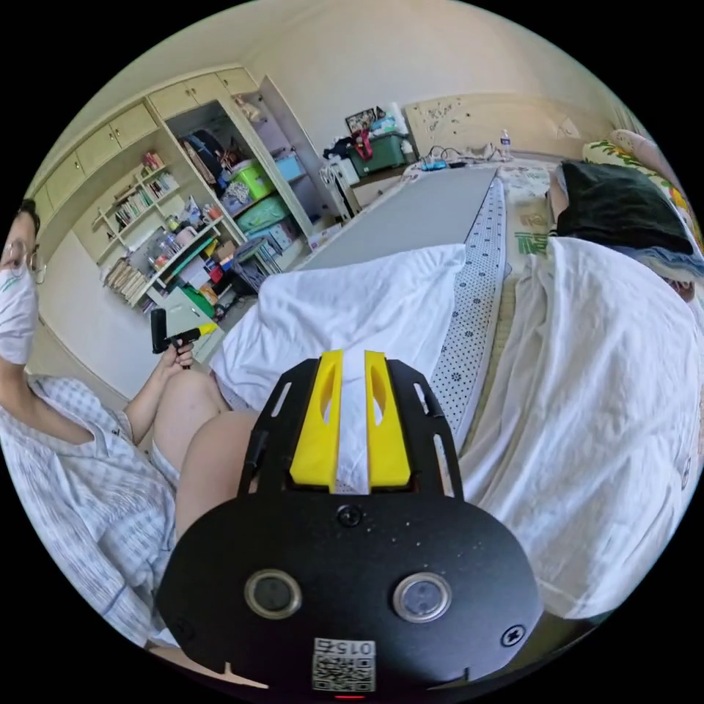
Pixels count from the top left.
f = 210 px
nearer the camera, the point at x=511, y=231 or the point at x=462, y=421: The point at x=462, y=421
range the point at x=474, y=402 to the point at x=284, y=203: 12.7 feet
sensor-to-point at x=284, y=203 distance: 9.1 feet
depth of the point at x=176, y=265: 6.9 feet
distance from camera to the point at x=424, y=179: 4.1 feet
the point at x=305, y=250 distance to camera: 10.9 feet
